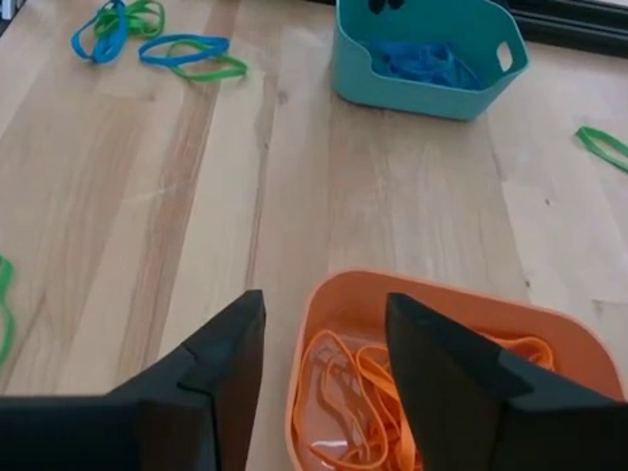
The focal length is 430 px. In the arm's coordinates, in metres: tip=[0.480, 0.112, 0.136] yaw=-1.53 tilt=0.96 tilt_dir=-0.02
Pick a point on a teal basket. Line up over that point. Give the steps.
Teal basket: pixel (466, 24)
Going straight down, the gripper lands at: (294, 392)
Gap right in the image ≈ 0.160 m
Gap up in the image ≈ 0.331 m
Image right, in the arm's axes = (cos(yaw), sin(yaw)) = (cos(-1.53), sin(-1.53)) = (0.041, -0.999)
Image up, in the arm's axes = (-sin(yaw), cos(yaw)) = (0.999, 0.041)
Move = gap right * image right + gap up * image up = 0.160 * (0.041, -0.999) + 0.331 * (0.999, 0.041) = (0.337, -0.146) m
Goal = tip + move = (0.480, 0.112) + (0.337, -0.146) = (0.817, -0.034) m
Length of the move = sqrt(0.337^2 + (-0.146)^2) = 0.367 m
Lined up already (within 0.02 m)? 0.367 >= 0.02, so no
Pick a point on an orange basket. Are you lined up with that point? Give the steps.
Orange basket: pixel (347, 302)
Going straight down, the gripper lands at: (294, 392)
Gap right in the image ≈ 0.030 m
Gap up in the image ≈ 0.052 m
Image right, in the arm's axes = (cos(yaw), sin(yaw)) = (cos(-1.53), sin(-1.53)) = (0.041, -0.999)
Image up, in the arm's axes = (-sin(yaw), cos(yaw)) = (0.999, 0.041)
Move = gap right * image right + gap up * image up = 0.030 * (0.041, -0.999) + 0.052 * (0.999, 0.041) = (0.053, -0.028) m
Goal = tip + move = (0.480, 0.112) + (0.053, -0.028) = (0.533, 0.084) m
Length of the move = sqrt(0.053^2 + (-0.028)^2) = 0.060 m
Lined up (within 0.02 m)? 0.060 >= 0.02, so no
